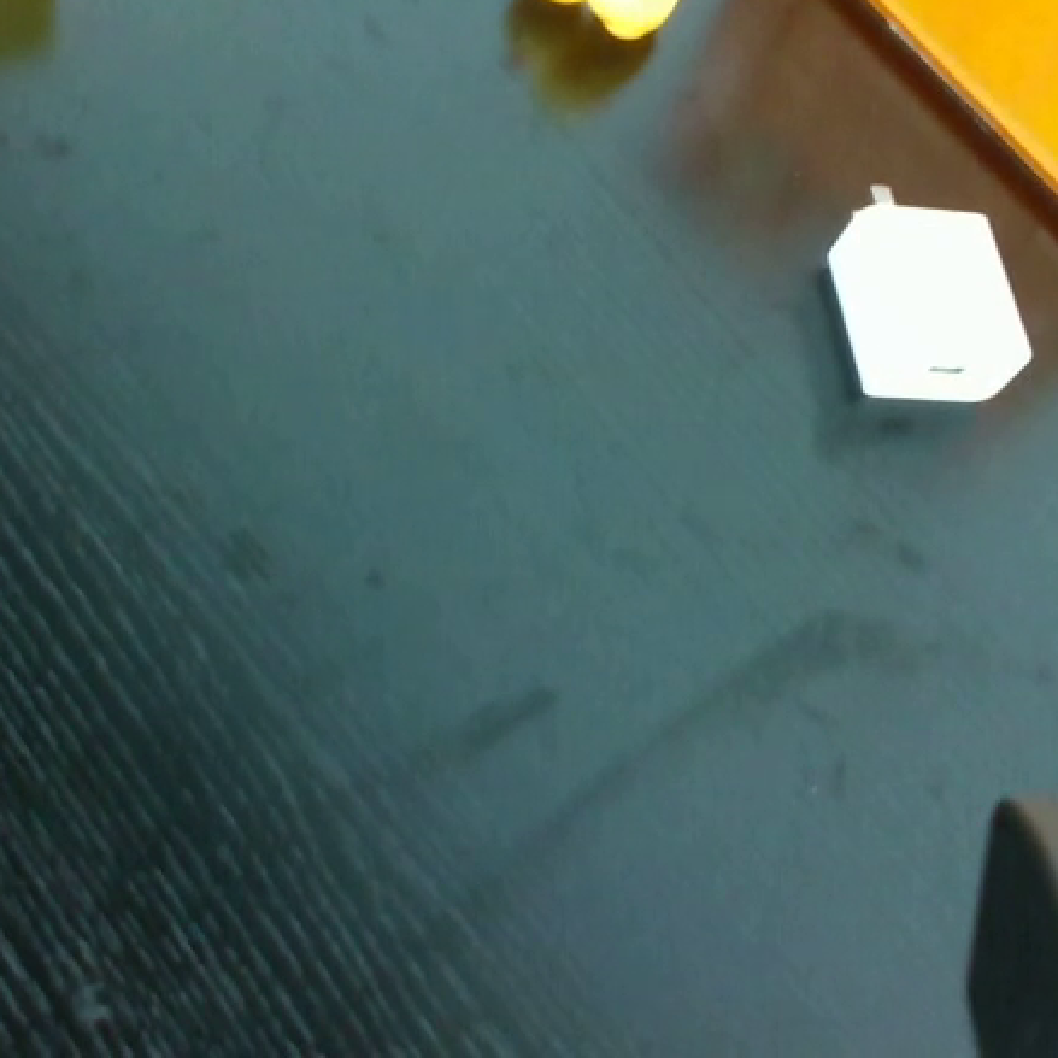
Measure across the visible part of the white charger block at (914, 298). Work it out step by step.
Real span ≈ 5.2 cm
Edge pixels: (837, 321), (1006, 271)
Apparent span = √((1006 − 837)² + (321 − 271)²) = 176 px
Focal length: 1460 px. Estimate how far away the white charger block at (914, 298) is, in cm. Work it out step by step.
Depth = focal length × real span / apparent span = 1460 × 5.2 / 176 = 43.1 cm
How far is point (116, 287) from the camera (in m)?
0.39
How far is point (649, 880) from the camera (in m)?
0.35
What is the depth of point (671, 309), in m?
0.44
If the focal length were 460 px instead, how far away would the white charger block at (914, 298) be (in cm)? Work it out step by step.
Depth = focal length × real span / apparent span = 460 × 5.2 / 176 = 13.6 cm
